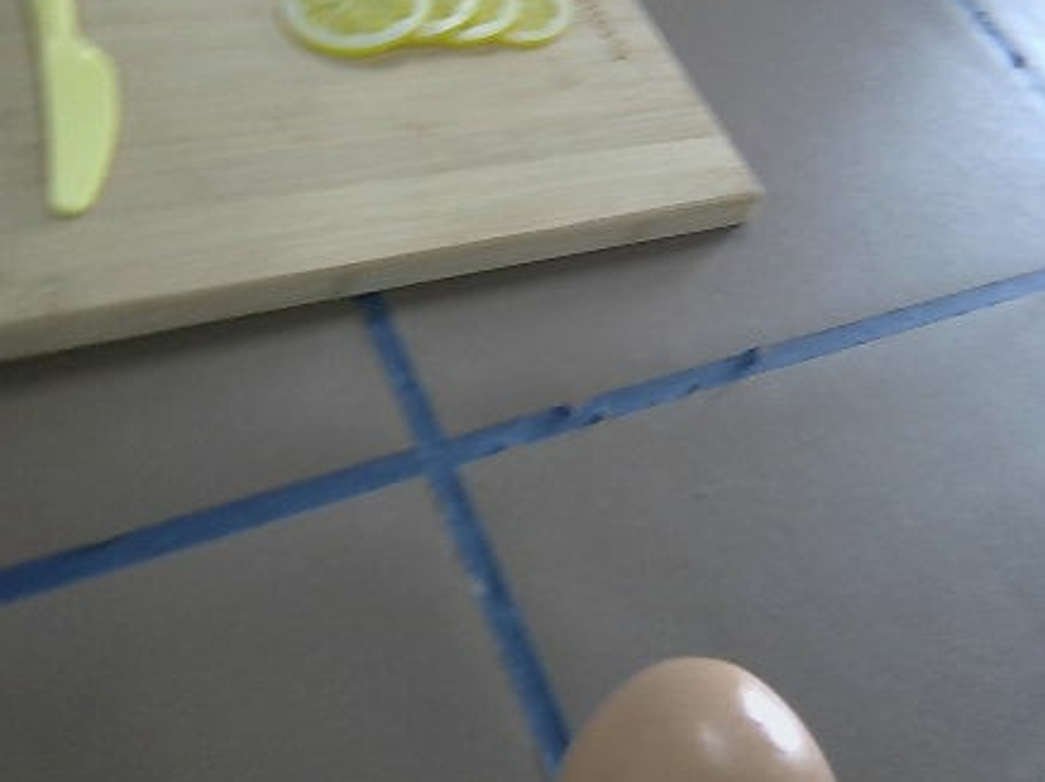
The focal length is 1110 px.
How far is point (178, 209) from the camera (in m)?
0.363
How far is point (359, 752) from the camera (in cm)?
28.5
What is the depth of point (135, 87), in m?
0.392
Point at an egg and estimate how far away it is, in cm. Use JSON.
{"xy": [694, 756], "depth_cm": 15.5}
